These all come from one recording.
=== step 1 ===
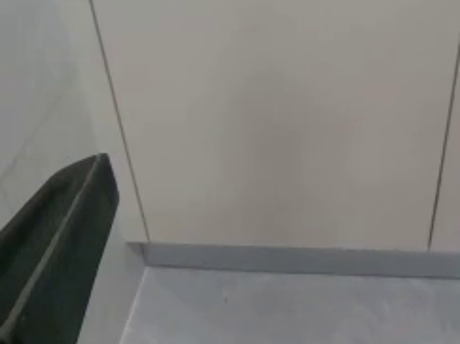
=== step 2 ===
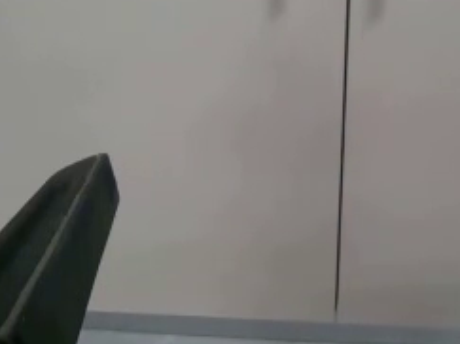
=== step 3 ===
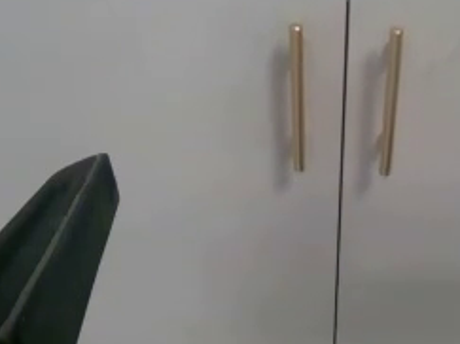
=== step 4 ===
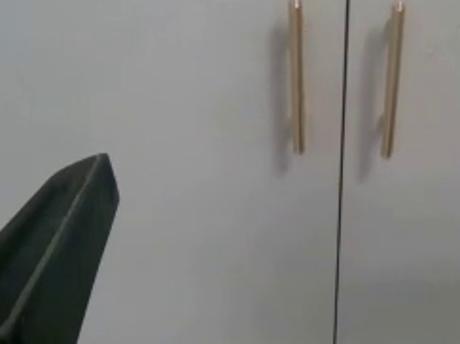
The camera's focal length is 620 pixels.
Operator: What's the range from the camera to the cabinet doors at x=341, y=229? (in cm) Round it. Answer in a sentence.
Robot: Measured from the camera, the cabinet doors at x=341, y=229 are 65 cm away.
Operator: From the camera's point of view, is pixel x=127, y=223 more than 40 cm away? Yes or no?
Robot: yes
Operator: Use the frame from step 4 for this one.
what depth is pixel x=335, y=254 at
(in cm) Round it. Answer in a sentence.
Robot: Relative to the camera, pixel x=335, y=254 sits at a depth of 67 cm.
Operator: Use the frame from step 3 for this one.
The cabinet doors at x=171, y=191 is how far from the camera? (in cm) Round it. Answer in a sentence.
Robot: The estimated depth of the cabinet doors at x=171, y=191 from the camera is 65 cm.
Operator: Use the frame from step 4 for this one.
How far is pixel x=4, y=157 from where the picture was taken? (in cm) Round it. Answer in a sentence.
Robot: Relative to the camera, pixel x=4, y=157 sits at a depth of 66 cm.
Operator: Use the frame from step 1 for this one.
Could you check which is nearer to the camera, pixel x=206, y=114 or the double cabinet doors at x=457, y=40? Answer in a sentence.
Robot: Between pixel x=206, y=114 and the double cabinet doors at x=457, y=40, the one that comes first in depth is the double cabinet doors at x=457, y=40.
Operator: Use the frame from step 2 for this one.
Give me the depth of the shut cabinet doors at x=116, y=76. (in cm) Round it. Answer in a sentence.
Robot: The camera is separated from the shut cabinet doors at x=116, y=76 by 58 cm.
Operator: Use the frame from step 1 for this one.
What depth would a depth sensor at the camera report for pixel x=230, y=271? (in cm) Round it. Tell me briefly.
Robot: The camera is separated from pixel x=230, y=271 by 100 cm.
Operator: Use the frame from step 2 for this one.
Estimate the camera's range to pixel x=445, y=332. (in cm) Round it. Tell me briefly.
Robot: Pixel x=445, y=332 appears at a camera distance of 80 cm.
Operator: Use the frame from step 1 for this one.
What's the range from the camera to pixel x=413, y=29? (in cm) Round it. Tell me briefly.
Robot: Pixel x=413, y=29 has a depth from the camera of 65 cm.
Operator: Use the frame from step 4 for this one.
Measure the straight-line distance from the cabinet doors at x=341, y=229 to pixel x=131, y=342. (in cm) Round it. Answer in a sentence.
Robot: Taking depth into account, the cabinet doors at x=341, y=229 and pixel x=131, y=342 are 35 cm apart.
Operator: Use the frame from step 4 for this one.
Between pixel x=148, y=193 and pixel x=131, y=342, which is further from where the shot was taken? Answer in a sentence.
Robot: Looking at pixel x=131, y=342 and pixel x=148, y=193, the one further back is pixel x=131, y=342.
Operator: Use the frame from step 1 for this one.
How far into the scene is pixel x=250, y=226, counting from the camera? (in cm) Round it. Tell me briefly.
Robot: The camera's distance to pixel x=250, y=226 comes out to 86 cm.
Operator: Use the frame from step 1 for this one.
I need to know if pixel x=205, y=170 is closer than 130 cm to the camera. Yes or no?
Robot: yes
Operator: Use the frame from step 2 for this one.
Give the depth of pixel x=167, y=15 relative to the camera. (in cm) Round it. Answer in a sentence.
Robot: Seen from the camera, pixel x=167, y=15 lies at a depth of 53 cm.
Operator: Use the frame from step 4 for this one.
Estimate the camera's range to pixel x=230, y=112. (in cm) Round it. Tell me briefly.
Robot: The picture puts pixel x=230, y=112 at a depth of 58 cm.
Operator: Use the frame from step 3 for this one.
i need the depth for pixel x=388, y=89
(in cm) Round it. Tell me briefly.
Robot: The camera sees pixel x=388, y=89 at a depth of 51 cm.
